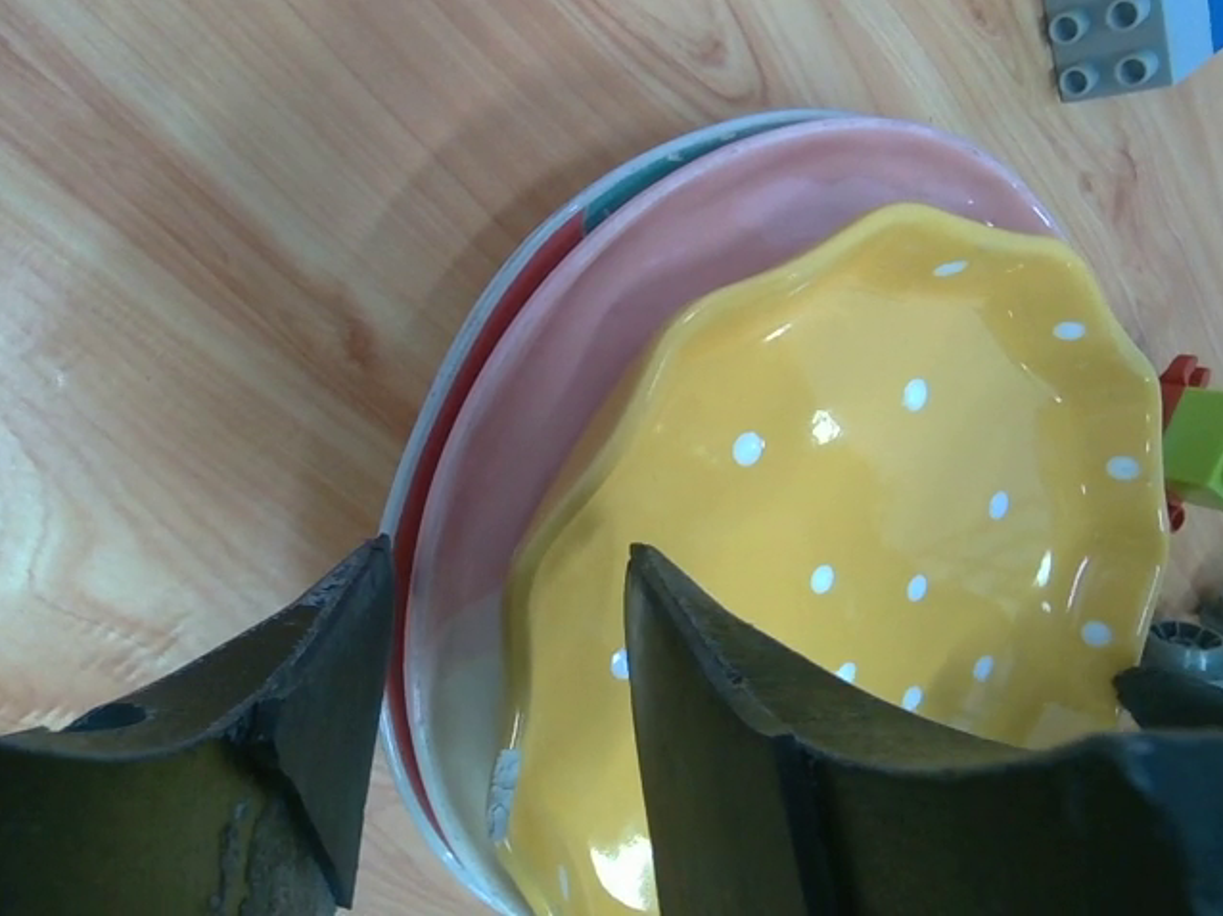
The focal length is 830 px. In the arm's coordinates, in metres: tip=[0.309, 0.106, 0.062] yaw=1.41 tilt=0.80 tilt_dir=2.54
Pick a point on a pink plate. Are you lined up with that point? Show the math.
Pink plate: pixel (591, 284)
Where the gripper would land if lowered straight down: (509, 560)
Offset right in the picture ≈ 0.013 m
Offset up in the picture ≈ 0.049 m
Picture right, in the arm's axes = (cos(yaw), sin(yaw)) = (cos(1.41), sin(1.41)) = (0.160, 0.987)
Picture up, in the arm's axes = (-sin(yaw), cos(yaw)) = (-0.987, 0.160)
Move = offset right · picture right + offset up · picture up = 0.013 · (0.160, 0.987) + 0.049 · (-0.987, 0.160) = (-0.046, 0.021) m
Target = tip + move = (0.309, 0.106) + (-0.046, 0.021) = (0.263, 0.127) m
Length of the move = √((-0.046)² + 0.021²) = 0.051 m
Lined up (within 0.02 m)? 0.051 ≥ 0.02, so no
